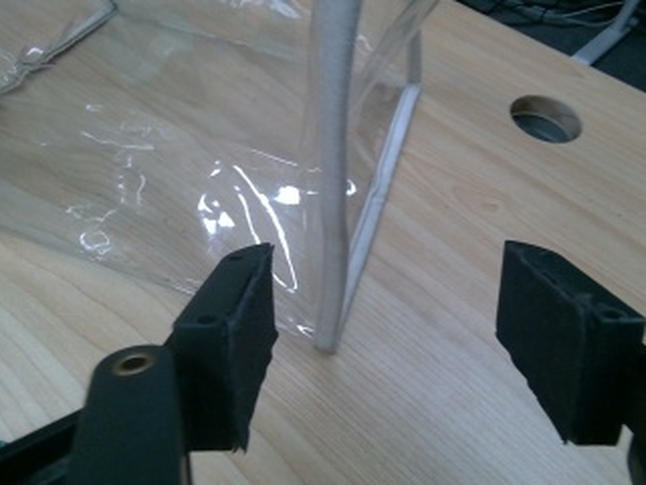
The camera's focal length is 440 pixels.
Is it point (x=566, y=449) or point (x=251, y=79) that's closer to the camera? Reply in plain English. Out of point (x=566, y=449) and point (x=251, y=79), closest to the camera is point (x=566, y=449).
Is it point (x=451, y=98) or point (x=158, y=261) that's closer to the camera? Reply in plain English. Out of point (x=451, y=98) and point (x=158, y=261), closest to the camera is point (x=158, y=261).
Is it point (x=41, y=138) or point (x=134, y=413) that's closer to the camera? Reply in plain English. Out of point (x=41, y=138) and point (x=134, y=413), closest to the camera is point (x=134, y=413).
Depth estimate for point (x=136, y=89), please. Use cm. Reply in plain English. Looking through the camera, point (x=136, y=89) is about 29.2 centimeters away.
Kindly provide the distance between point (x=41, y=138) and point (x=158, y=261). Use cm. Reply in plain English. The estimated distance from point (x=158, y=261) to point (x=41, y=138) is 11.8 centimeters.
